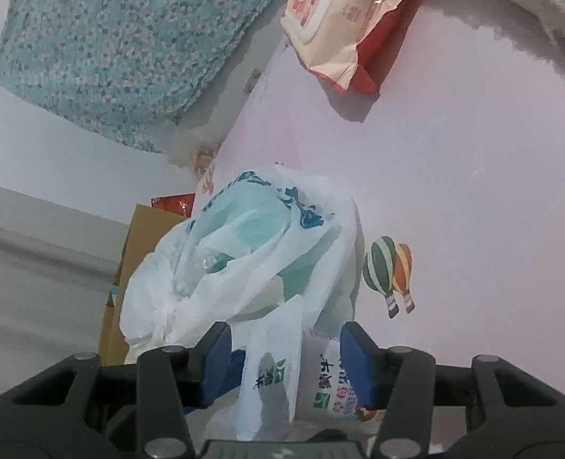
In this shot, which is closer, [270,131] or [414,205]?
[414,205]

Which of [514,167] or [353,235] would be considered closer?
[514,167]

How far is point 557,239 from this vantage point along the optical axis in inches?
5.10

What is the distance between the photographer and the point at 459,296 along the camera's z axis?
6.60 inches

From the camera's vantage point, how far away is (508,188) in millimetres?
157

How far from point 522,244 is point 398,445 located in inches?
4.78

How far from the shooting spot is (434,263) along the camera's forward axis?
18.8 centimetres

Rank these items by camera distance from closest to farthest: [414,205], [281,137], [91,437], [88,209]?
[91,437] < [414,205] < [281,137] < [88,209]

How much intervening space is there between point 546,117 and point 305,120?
269 millimetres

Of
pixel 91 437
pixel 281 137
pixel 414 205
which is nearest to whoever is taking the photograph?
pixel 91 437

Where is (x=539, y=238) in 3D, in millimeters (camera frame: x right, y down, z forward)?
(103, 2, 138)

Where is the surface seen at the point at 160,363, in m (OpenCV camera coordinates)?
(-0.029, 0.032, 0.089)

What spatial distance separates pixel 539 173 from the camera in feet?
0.47

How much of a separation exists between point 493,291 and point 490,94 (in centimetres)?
10.0

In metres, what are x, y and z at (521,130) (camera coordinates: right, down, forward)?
(0.108, -0.047, 0.156)

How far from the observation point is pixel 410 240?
0.687ft

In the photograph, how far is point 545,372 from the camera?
0.386 feet

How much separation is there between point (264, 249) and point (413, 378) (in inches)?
5.93

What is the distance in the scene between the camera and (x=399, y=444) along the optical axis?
0.191 ft

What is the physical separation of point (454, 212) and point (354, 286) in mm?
80

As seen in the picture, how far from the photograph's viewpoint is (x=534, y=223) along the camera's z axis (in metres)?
0.14

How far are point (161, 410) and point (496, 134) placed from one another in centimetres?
18.1
